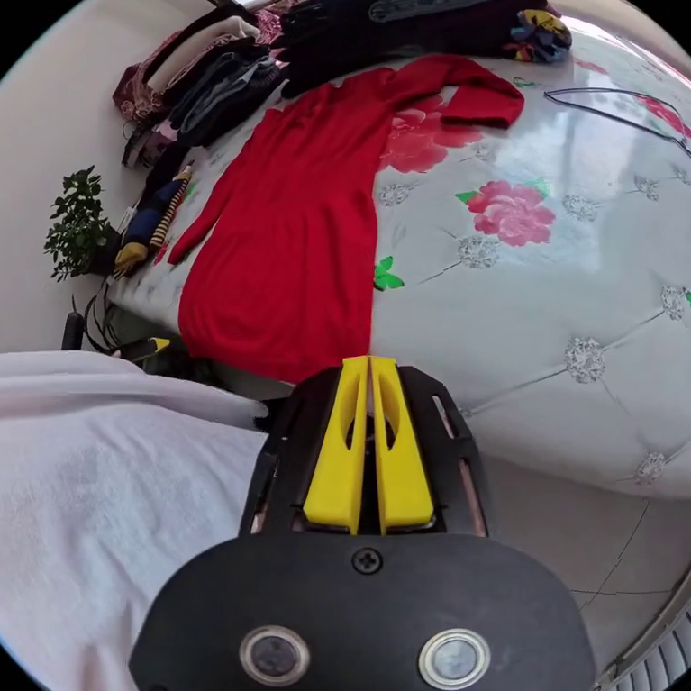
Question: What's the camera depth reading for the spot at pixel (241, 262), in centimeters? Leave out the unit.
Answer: 32.1

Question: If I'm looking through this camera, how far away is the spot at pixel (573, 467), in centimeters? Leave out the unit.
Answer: 11.5

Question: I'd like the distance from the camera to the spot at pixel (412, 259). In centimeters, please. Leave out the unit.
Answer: 20.5

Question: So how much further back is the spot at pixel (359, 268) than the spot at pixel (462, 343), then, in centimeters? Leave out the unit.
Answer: 5.6

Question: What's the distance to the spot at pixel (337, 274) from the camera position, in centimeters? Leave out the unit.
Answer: 23.6

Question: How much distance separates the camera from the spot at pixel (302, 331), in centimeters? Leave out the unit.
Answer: 24.5

